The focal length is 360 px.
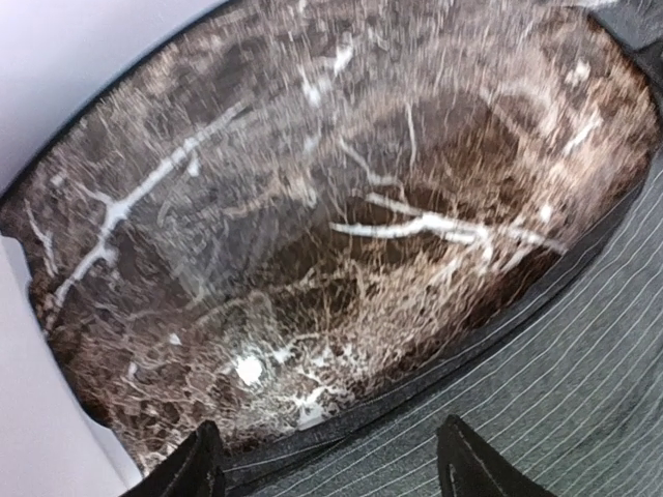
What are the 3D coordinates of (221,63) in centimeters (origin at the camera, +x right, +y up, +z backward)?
(-6.2, 11.5, -19.3)

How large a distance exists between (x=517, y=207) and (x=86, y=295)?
25.4 cm

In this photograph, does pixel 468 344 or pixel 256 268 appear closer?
pixel 468 344

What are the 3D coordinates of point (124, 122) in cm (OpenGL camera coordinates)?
(-12.9, 8.3, -19.7)

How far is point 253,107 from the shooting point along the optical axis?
186mm

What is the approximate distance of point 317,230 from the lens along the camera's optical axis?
0.175 metres

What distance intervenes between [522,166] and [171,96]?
20.9 cm

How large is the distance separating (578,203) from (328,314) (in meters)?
0.150

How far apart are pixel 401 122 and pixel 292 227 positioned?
7.9cm

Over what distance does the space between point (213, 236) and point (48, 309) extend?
139mm

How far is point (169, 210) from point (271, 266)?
0.068m

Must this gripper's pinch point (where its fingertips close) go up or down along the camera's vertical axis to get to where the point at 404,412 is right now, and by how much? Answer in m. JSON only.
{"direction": "down", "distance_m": 0.022}

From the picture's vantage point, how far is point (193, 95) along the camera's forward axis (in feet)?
0.630

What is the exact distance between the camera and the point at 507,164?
16.7 cm

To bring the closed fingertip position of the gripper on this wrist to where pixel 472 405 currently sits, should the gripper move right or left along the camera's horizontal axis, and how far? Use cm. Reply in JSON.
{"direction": "right", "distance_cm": 7.1}

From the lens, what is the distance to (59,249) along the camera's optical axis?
193mm

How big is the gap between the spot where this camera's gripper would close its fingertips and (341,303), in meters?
0.082

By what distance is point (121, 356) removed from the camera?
0.180 metres

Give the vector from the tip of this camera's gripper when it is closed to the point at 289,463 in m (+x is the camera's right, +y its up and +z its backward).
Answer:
(-0.019, -0.051, -0.060)

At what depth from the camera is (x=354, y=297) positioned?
0.555 ft

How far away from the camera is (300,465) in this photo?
0.497ft

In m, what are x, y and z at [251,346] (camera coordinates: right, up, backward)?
(-0.036, -0.049, -0.172)

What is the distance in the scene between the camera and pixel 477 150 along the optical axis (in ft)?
0.557

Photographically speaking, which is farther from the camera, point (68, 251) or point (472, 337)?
point (68, 251)
